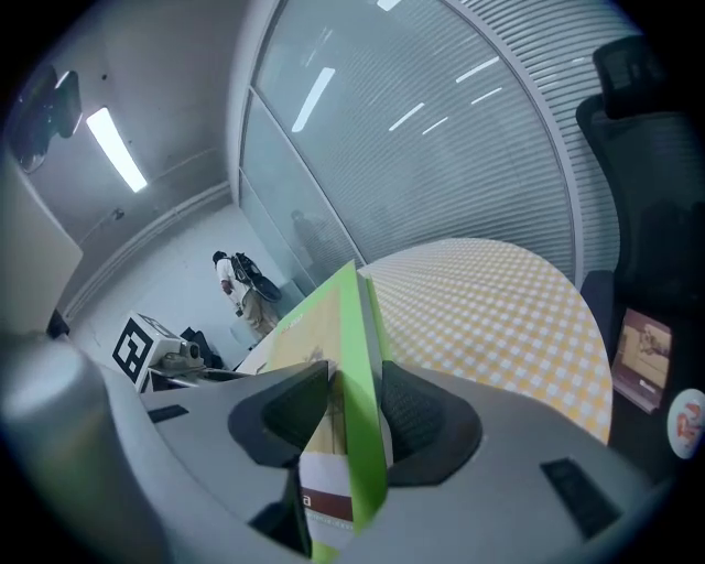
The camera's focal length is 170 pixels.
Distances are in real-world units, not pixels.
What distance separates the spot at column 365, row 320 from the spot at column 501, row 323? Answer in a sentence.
The vector from the spot at column 365, row 320 to the spot at column 501, row 323 has a length of 202 mm.

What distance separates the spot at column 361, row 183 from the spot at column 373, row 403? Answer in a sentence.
The vector from the spot at column 361, row 183 to the spot at column 373, row 403 has a length of 892 mm.

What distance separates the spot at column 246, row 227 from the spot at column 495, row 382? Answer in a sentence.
The vector from the spot at column 246, row 227 to the spot at column 495, row 382 has a length of 3359 mm.

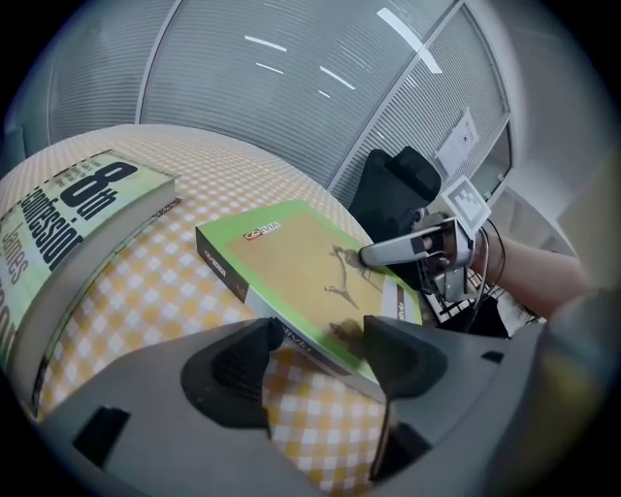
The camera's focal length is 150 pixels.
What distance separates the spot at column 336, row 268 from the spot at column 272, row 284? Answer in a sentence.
The vector from the spot at column 336, row 268 to the spot at column 272, row 284 has a length of 70 mm.

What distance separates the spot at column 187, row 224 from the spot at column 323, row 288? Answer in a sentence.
The vector from the spot at column 187, row 224 to the spot at column 323, row 288 has a length of 152 mm.

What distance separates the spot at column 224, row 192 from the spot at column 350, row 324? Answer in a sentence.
The vector from the spot at column 224, row 192 to the spot at column 350, row 324 has a length of 231 mm.

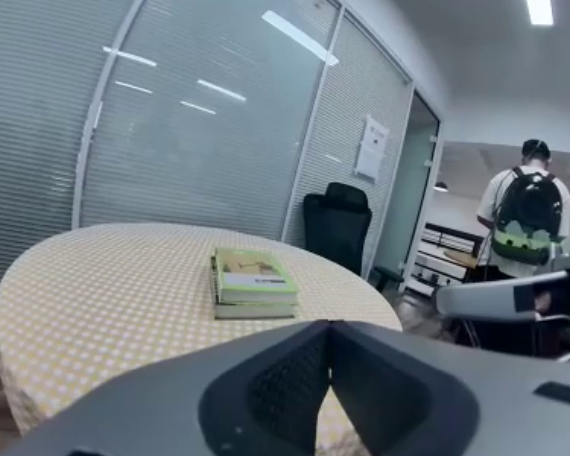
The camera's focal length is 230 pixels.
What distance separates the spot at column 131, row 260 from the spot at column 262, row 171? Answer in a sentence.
The vector from the spot at column 131, row 260 to the spot at column 262, row 171 has a length of 857 mm.

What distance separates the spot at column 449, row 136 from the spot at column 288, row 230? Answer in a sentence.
The vector from the spot at column 449, row 136 to the spot at column 288, row 230 has a length of 2488 mm.

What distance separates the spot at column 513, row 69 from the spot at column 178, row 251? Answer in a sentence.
The vector from the spot at column 513, row 69 to the spot at column 178, row 251 has a length of 3714 mm.

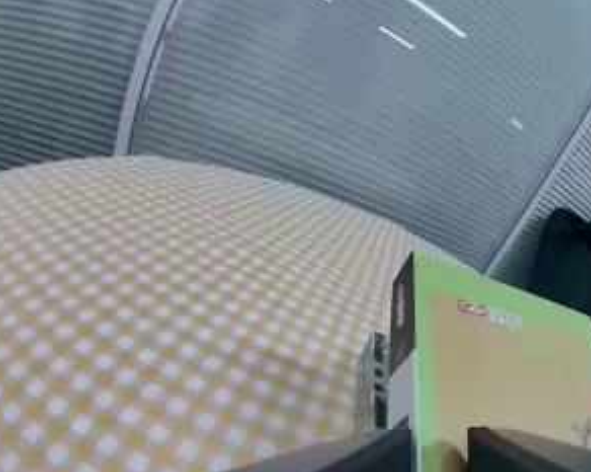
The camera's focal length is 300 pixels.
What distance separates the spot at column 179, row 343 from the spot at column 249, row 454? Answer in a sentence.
The vector from the spot at column 179, row 343 to the spot at column 249, row 454 has a length of 97 mm.

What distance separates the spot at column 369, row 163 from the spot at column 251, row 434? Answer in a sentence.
The vector from the spot at column 369, row 163 to the spot at column 251, row 434 has a length of 677 mm.

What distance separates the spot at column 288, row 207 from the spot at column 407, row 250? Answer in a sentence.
The vector from the spot at column 288, row 207 to the spot at column 407, row 250 has a length of 233 mm.

